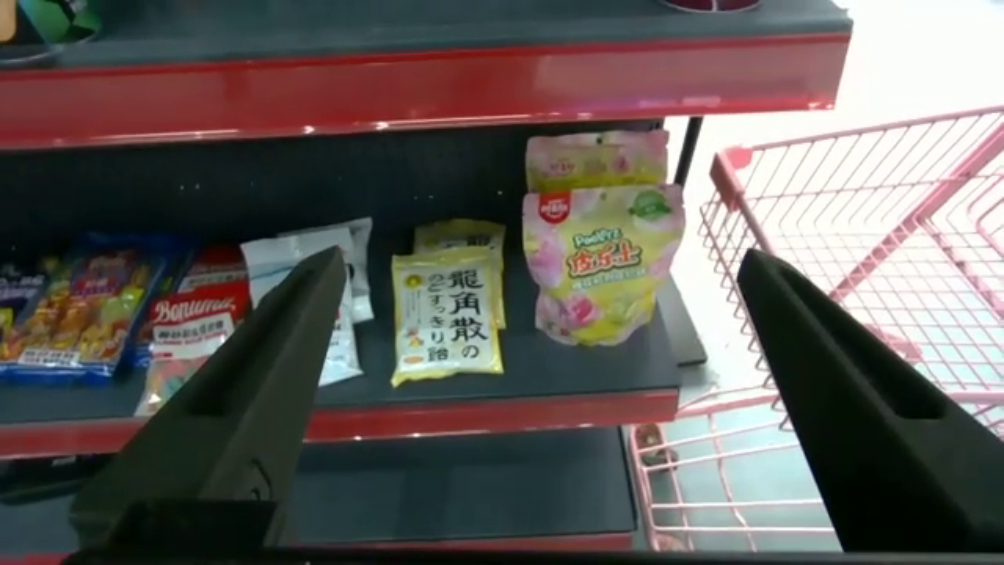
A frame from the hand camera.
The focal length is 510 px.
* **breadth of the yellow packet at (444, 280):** 121 mm
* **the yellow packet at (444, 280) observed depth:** 673 mm
